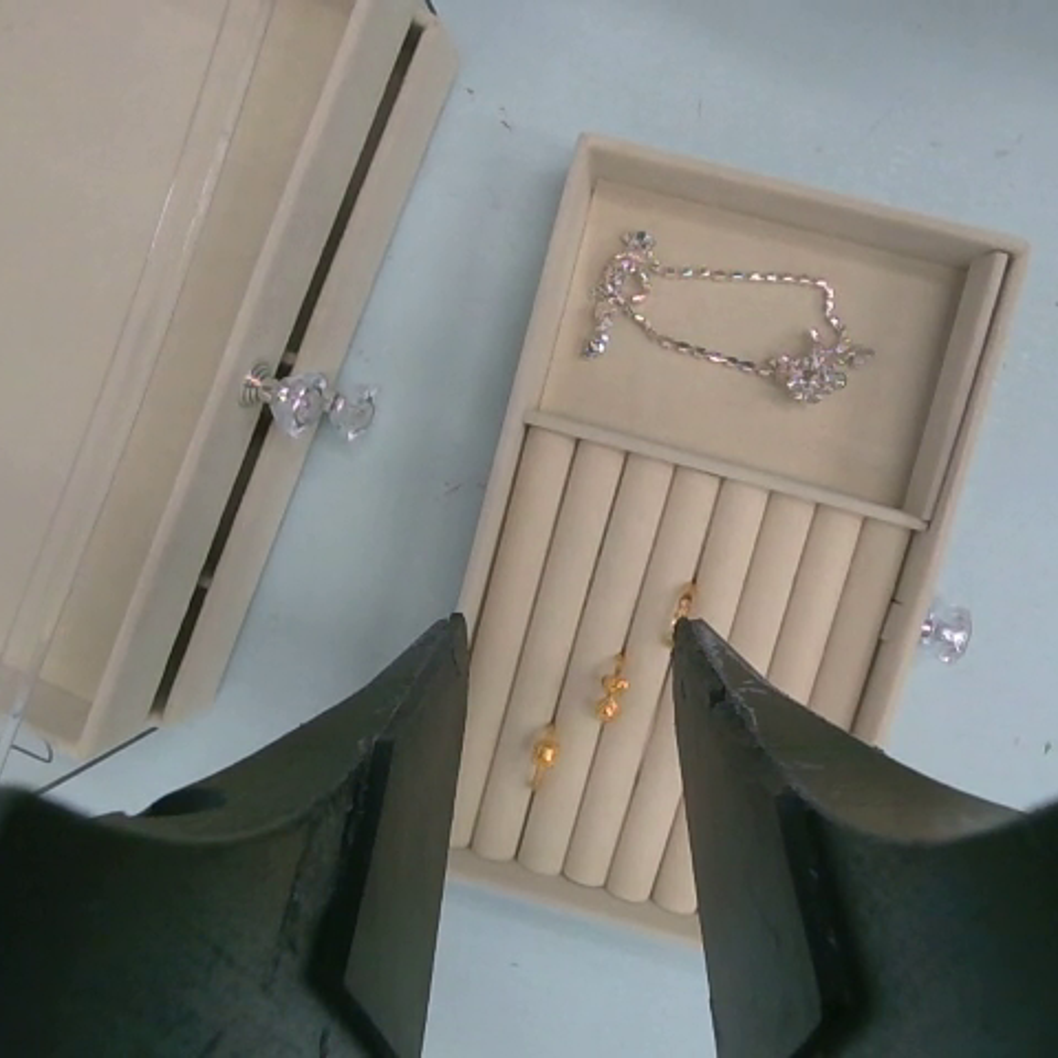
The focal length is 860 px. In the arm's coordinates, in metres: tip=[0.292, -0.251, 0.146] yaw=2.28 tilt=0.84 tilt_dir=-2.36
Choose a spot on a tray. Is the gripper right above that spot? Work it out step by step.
Tray: at (977, 375)
Where the gripper would land: (603, 575)
Error right in the image ≈ 0.111 m
Error up in the image ≈ 0.059 m
Image right, in the arm's axes = (cos(yaw), sin(yaw)) = (cos(2.28), sin(2.28)) = (-0.651, 0.759)
Image up, in the arm's axes = (-sin(yaw), cos(yaw)) = (-0.759, -0.651)
Move = error right × image right + error up × image up = 0.111 × (-0.651, 0.759) + 0.059 × (-0.759, -0.651) = (-0.117, 0.046) m
Target = tip + move = (0.292, -0.251) + (-0.117, 0.046) = (0.175, -0.205) m
Length of the move = √((-0.117)² + 0.046²) = 0.126 m
Lined up (within 0.02 m)? 0.126 ≥ 0.02, so no
